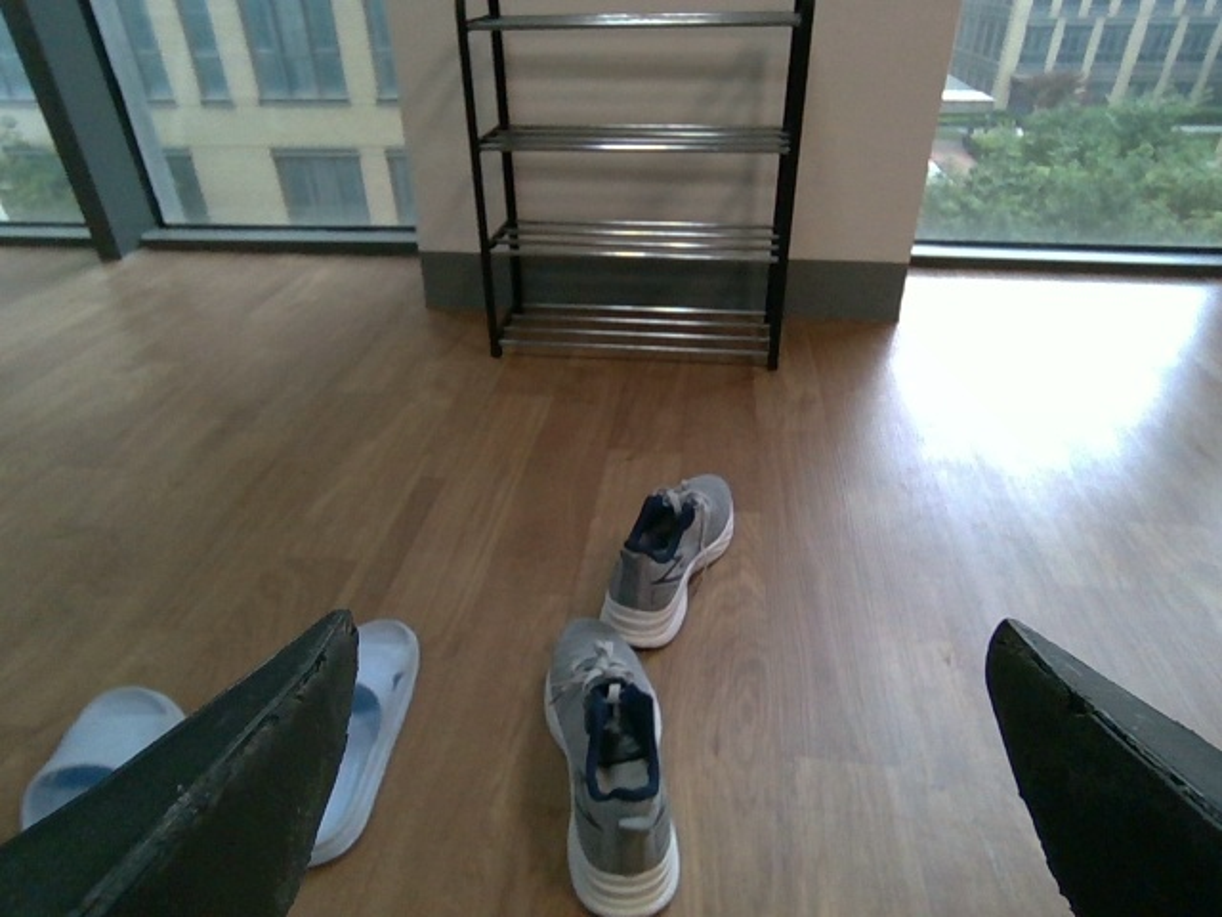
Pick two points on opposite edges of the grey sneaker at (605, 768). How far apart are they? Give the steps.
Physical span ~ 6.5 cm
Endpoints: (570, 774), (658, 760)
Span in the image = sqrt((658 - 570)**2 + (774 - 760)**2) = 89 px
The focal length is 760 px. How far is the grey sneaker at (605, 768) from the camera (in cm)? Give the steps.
Distance = focal length * physical span / span in the image = 760 * 6.5 / 89 = 55.5 cm
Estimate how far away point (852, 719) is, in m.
0.695
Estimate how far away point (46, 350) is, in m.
1.406
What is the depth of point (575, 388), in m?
1.247
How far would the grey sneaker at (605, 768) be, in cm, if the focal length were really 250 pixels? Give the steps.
Distance = focal length * physical span / span in the image = 250 * 6.5 / 89 = 18.3 cm
